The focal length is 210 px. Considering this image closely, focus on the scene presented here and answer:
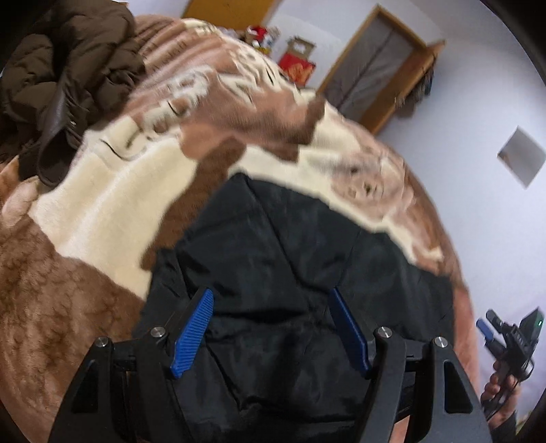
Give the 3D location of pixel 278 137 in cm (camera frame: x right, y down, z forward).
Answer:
(2.2, -23.6, 47.7)

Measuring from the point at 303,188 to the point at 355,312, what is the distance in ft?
1.235

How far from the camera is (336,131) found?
1.790ft

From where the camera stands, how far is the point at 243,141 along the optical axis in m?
0.440

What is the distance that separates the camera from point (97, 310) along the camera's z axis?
16.2 centimetres

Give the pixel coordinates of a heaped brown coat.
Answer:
(68, 68)

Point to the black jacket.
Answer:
[300, 273]

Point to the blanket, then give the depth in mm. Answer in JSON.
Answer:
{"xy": [102, 218], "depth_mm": 209}

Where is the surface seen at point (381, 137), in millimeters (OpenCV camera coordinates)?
(1465, -1250, 2248)

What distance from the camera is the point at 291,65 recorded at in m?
1.803

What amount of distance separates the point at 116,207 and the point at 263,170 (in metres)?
0.279

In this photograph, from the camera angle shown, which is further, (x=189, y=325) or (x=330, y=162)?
(x=330, y=162)

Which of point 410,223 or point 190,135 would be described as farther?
point 410,223

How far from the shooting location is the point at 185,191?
307 millimetres

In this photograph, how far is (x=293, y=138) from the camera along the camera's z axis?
49.0 centimetres

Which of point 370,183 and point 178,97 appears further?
point 370,183

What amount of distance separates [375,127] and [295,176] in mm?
2005

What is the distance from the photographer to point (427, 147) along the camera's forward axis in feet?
4.884

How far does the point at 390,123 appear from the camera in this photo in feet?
6.932

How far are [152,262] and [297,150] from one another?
393mm
